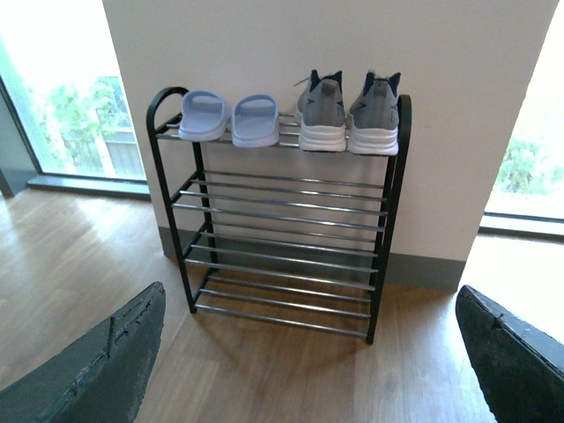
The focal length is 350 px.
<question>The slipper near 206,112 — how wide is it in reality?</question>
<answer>3.6in</answer>
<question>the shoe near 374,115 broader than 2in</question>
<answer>Yep</answer>
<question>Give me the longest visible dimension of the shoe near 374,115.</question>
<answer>5.2in</answer>
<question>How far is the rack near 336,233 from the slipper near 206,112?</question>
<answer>19.3in</answer>
